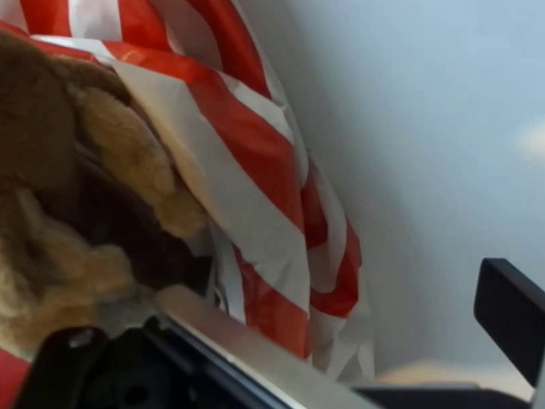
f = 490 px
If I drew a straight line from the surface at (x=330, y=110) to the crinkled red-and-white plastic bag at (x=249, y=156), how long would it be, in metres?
It comes to 0.063 metres.
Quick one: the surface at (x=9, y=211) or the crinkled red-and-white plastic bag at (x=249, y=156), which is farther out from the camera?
the crinkled red-and-white plastic bag at (x=249, y=156)
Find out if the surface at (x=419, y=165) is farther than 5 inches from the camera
yes
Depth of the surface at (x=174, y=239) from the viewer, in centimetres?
The surface at (x=174, y=239) sits about 15.3 centimetres away.
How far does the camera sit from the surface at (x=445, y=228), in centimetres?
Looks like 21.0 centimetres.
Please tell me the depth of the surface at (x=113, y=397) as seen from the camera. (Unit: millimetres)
Looks like 104 millimetres.
